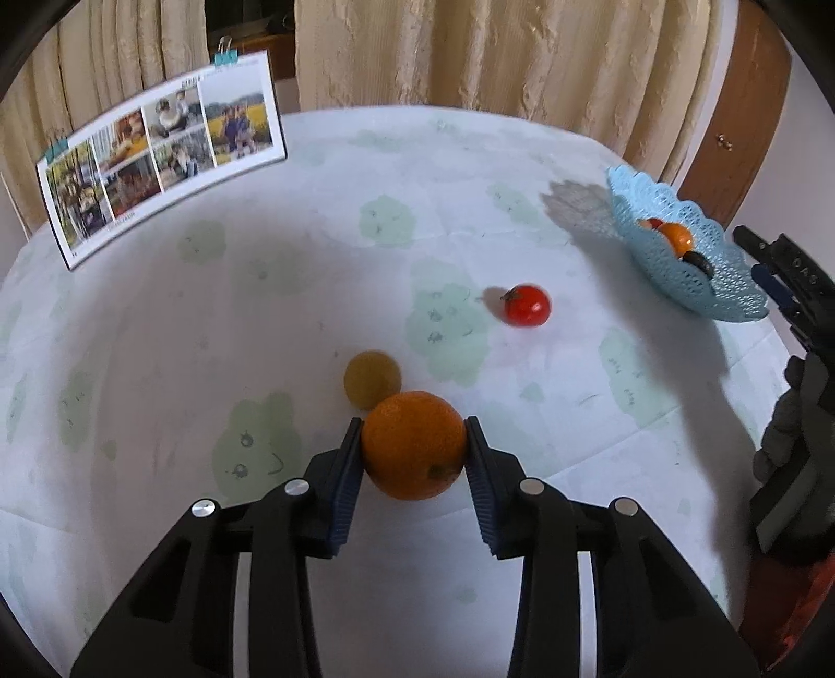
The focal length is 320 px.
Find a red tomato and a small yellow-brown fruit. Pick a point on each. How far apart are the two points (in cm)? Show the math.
Red tomato: at (527, 305), depth ≈ 17.3 cm
Small yellow-brown fruit: at (372, 378), depth ≈ 13.8 cm
Gap in the image plane ≈ 9.0 cm
Depth gap = 17.3 - 13.8 = 3.5 cm
Total distance = √(gap in the image plane² + depth gap²) = √(9.0² + 3.5²) = 9.7 cm
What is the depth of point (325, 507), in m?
0.07
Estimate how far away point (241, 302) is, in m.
0.18
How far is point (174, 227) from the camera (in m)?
0.23
